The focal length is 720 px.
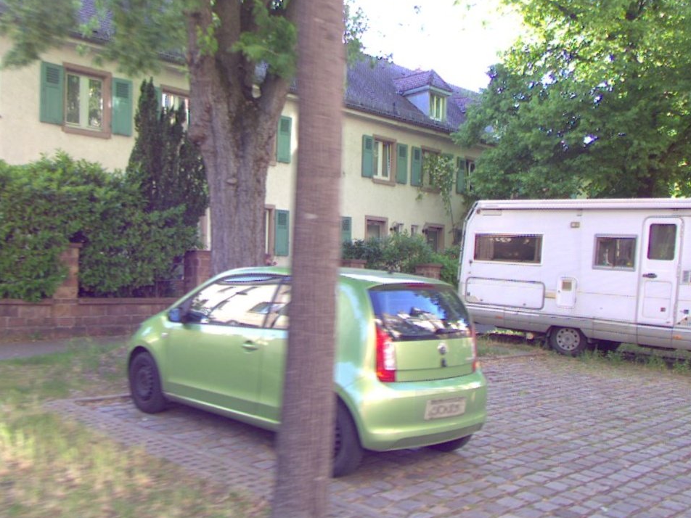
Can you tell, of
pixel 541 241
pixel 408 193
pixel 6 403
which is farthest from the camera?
pixel 408 193

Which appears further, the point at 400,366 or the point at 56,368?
the point at 56,368

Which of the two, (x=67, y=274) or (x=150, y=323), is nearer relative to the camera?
(x=150, y=323)

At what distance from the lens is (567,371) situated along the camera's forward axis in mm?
11754

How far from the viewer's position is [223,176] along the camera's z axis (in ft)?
34.8

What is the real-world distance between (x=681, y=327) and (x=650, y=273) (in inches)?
39.1

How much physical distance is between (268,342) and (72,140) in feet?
42.3

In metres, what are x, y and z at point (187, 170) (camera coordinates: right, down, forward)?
(-3.11, -1.68, 13.96)

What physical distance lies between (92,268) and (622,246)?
1041 centimetres

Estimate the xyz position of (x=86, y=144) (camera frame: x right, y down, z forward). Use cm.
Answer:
(-625, -270, 1681)

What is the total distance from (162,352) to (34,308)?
632cm

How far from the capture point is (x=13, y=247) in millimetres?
11363

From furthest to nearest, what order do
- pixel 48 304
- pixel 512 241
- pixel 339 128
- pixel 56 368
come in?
pixel 512 241, pixel 48 304, pixel 56 368, pixel 339 128

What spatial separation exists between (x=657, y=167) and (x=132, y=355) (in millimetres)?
20092

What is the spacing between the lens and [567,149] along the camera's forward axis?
72.0ft

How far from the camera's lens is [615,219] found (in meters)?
13.9

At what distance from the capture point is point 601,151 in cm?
2044

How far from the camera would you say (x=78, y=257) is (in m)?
12.6

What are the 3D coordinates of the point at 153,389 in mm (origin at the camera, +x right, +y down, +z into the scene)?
(-1855, 1215, 6758)

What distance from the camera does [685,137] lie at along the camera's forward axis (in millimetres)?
23218

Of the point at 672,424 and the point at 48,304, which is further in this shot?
the point at 48,304

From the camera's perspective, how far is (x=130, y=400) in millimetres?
7147

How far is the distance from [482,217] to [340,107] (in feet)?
42.0
